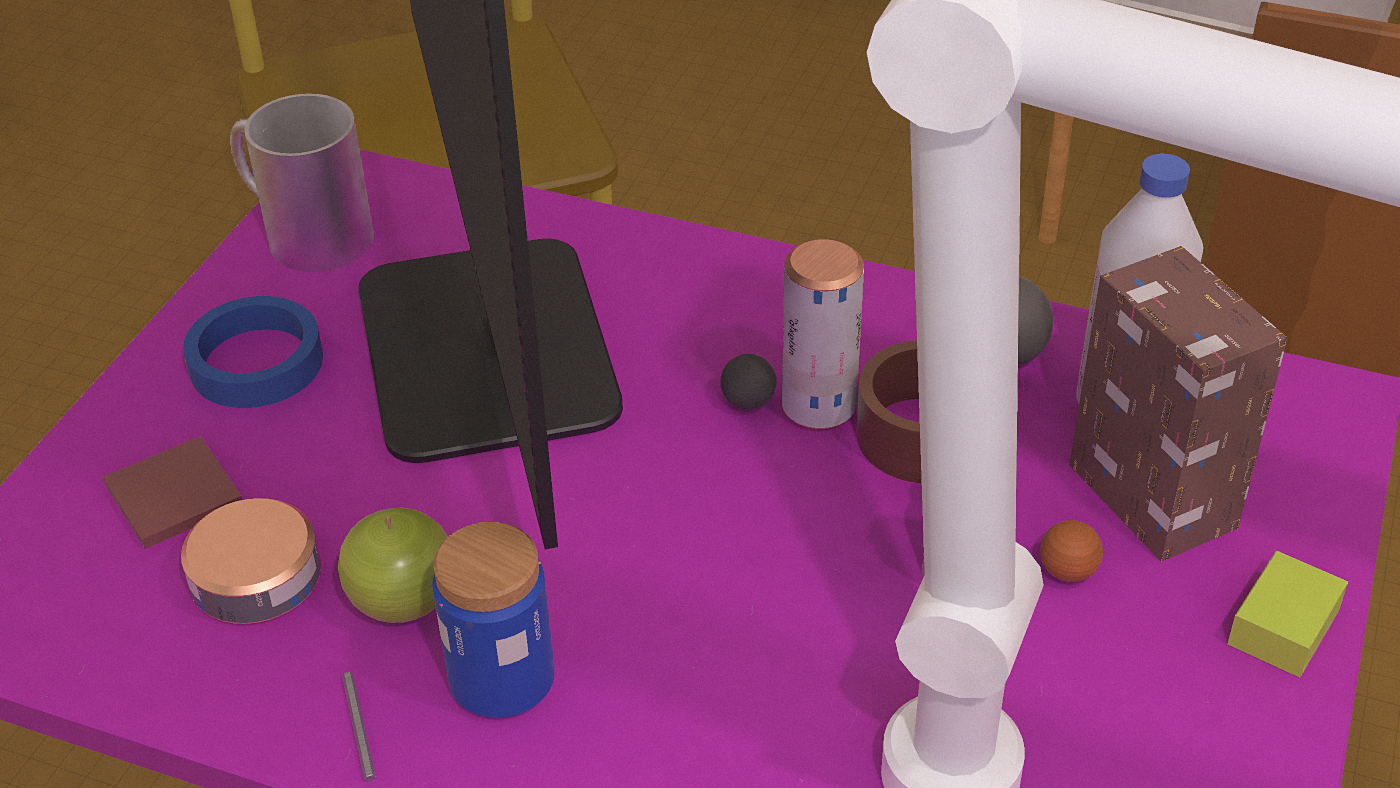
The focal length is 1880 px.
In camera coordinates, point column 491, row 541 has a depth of 4 feet.
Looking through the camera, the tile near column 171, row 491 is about 4 feet away.
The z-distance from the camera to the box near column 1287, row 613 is 4 feet.
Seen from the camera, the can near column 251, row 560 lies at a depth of 4 feet.
